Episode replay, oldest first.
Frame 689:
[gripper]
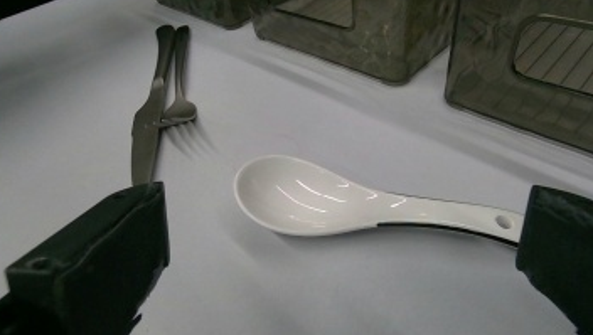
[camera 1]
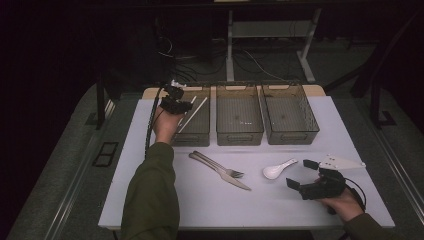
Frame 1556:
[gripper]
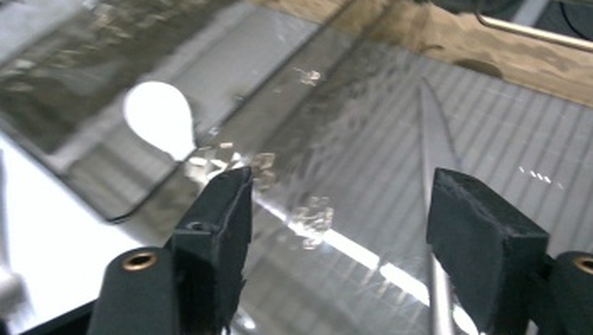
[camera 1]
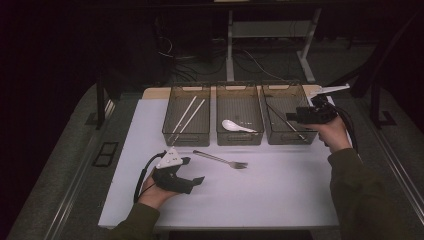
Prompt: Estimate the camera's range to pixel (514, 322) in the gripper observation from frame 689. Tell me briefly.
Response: Roughly 12.8 cm.

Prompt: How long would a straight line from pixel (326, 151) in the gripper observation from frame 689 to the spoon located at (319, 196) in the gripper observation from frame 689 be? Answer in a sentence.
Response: That's roughly 3.9 cm.

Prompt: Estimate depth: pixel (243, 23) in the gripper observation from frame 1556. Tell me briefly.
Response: 35.4 cm.

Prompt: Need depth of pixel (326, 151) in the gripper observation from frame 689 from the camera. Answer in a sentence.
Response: Its depth is about 20.4 cm.

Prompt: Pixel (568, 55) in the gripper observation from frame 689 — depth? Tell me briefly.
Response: About 22.6 cm from the camera.

